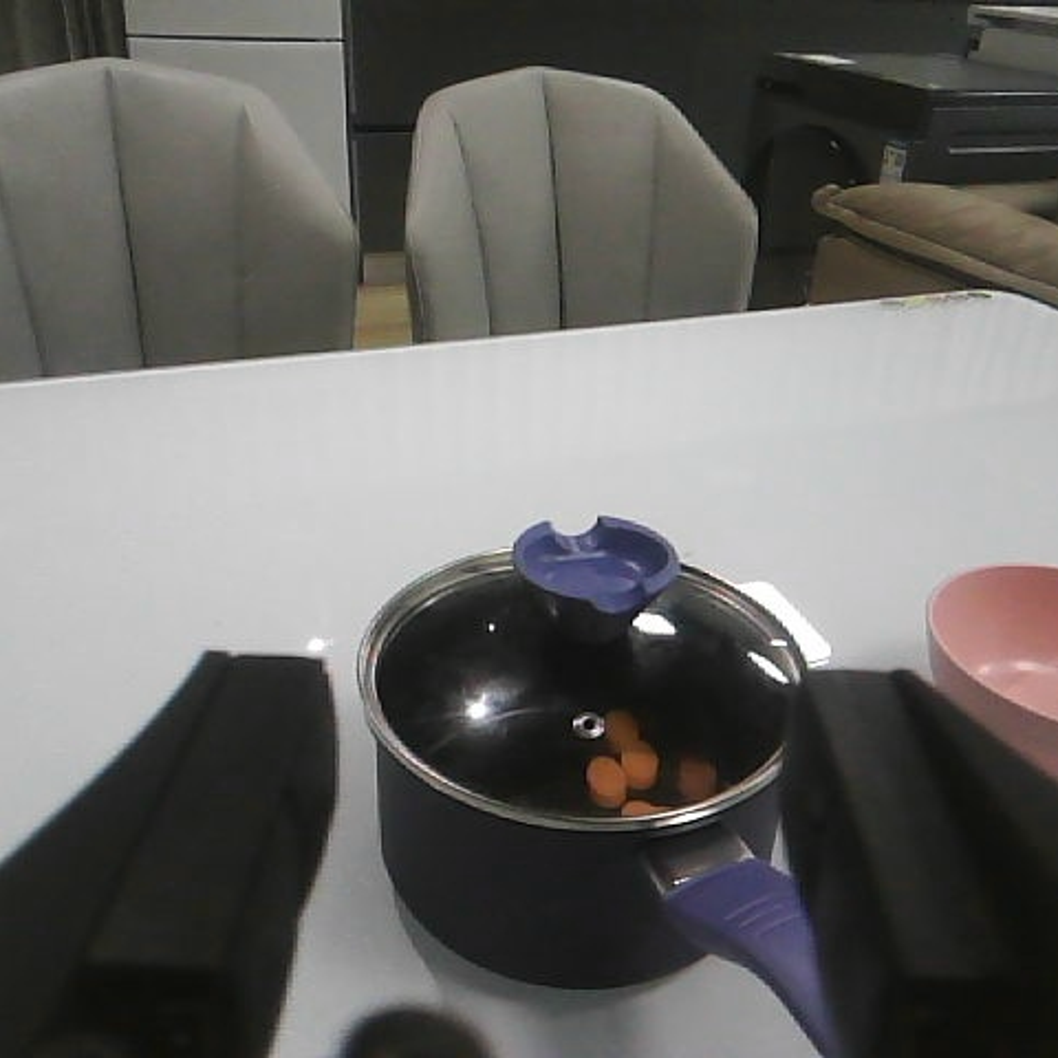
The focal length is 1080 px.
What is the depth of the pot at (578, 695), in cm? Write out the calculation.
True span ≈ 16.0 cm
Edges: (570, 536), (604, 987)
Span in the image = √((604 - 570)² + (987 - 536)²) = 452 px
Depth = focal length × true span / span in the image = 1080 × 16.0 / 452 = 38.2 cm
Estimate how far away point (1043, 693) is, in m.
0.543
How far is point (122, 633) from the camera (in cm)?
56.8
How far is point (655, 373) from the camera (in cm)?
91.9
